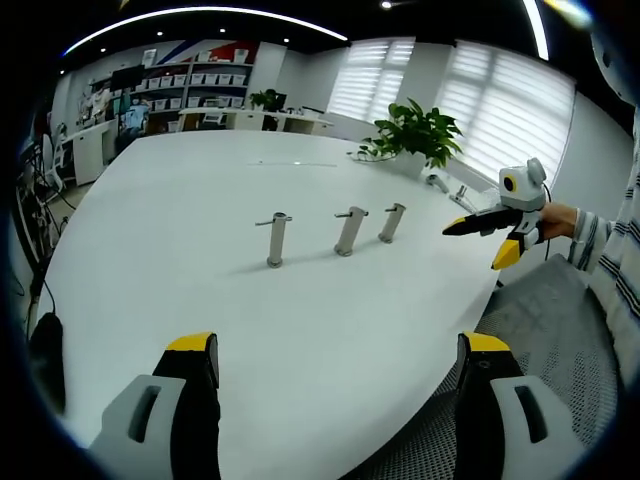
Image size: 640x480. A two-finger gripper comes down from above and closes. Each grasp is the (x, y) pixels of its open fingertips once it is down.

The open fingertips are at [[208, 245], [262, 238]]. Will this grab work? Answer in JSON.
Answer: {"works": false, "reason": "finger_hits_object"}

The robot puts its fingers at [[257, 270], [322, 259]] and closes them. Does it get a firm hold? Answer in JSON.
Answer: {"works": false, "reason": "misses"}

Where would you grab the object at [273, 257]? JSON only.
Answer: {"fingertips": [[240, 246], [300, 236]]}

